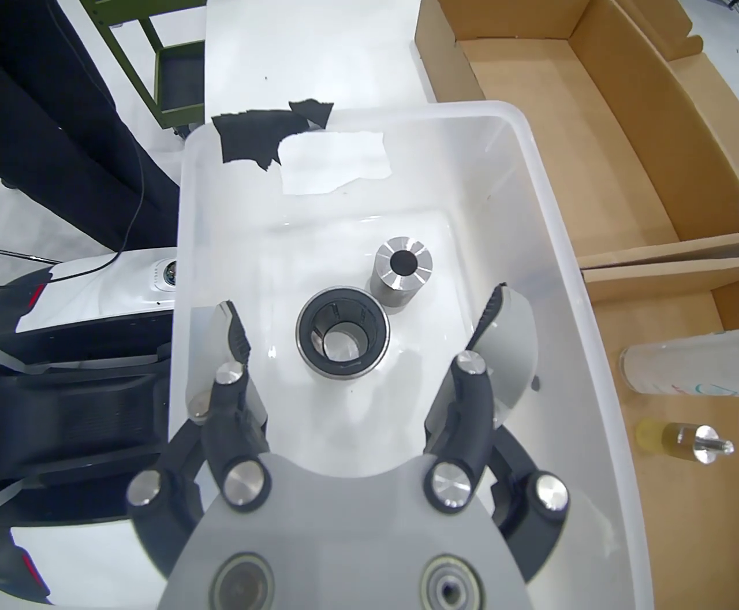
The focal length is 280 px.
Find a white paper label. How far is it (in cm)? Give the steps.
Location: (335, 161)
Opposite edges: (280, 167), (387, 154)
Size in pixels = sqrt((387 - 280)^2 + (167 - 154)^2) = 108 px
Physical size: about 7.1 cm
Distance from the camera = focal length * physical size / size in pixels = 280 * 7.1 / 108 = 18.4 cm
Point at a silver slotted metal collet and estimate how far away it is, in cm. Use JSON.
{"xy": [403, 272], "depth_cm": 18.3}
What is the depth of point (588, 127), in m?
0.27
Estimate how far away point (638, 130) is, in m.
0.26
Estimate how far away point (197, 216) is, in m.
0.14
